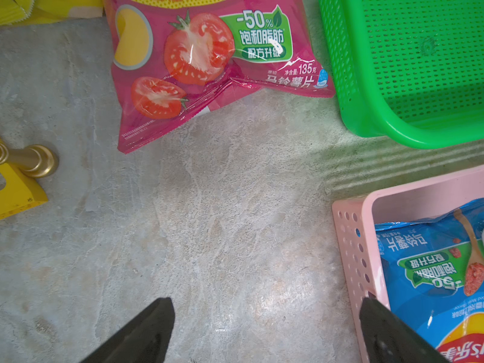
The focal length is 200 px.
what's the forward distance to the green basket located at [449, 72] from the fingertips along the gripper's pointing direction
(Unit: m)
About 0.276 m.

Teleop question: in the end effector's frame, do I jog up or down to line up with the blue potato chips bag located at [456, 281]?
Down.

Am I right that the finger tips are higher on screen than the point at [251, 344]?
Yes.

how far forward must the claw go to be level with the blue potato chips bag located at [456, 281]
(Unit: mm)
About 69 mm.

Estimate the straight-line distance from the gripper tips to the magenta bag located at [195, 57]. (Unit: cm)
About 16.2 cm.

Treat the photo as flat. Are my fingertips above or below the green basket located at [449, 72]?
Below.

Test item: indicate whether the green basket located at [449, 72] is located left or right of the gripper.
Right.

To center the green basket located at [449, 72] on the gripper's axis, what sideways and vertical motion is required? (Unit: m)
Right: 0.267 m, up: 0.097 m.

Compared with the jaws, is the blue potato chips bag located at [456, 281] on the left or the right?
Right.

